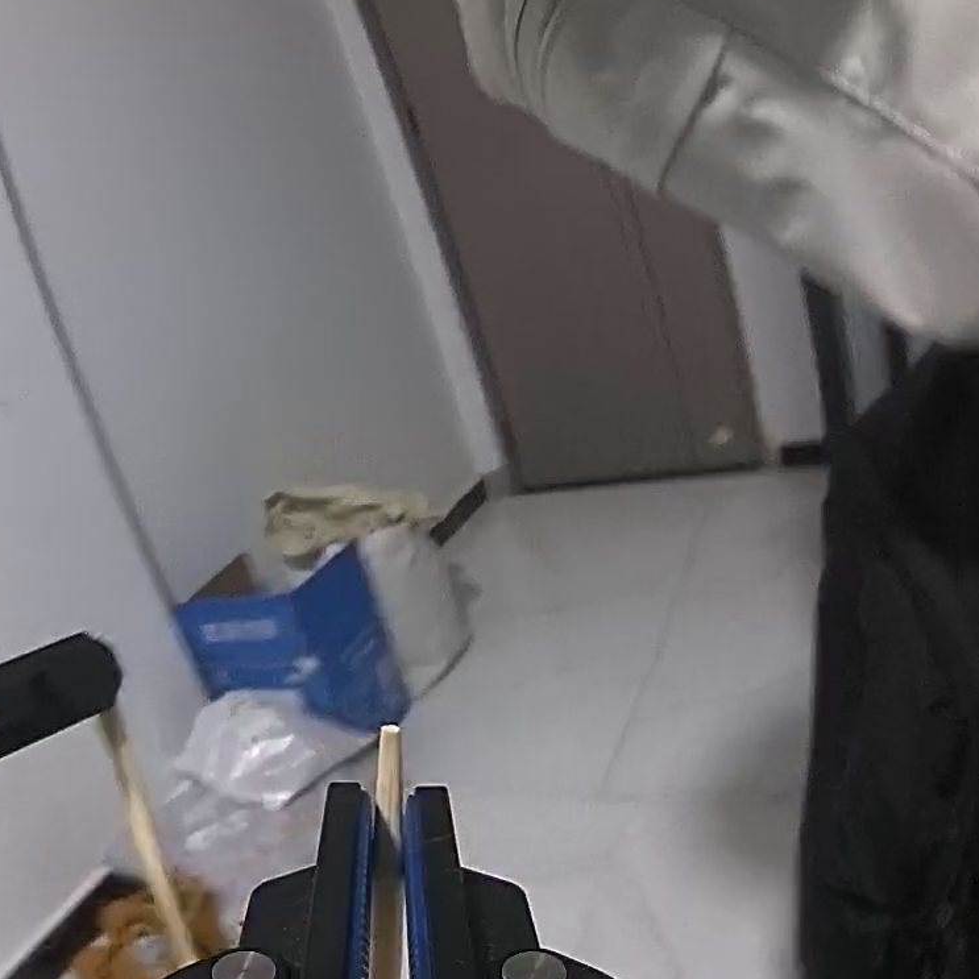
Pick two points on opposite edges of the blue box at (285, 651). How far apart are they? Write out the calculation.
True size ~ 34.3 cm
Edges: (204, 680), (380, 619)
Size in the image = sqrt((380 - 204)**2 + (680 - 619)**2) = 186 px
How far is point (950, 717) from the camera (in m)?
0.256
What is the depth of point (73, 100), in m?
1.253
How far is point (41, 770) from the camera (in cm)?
119.8
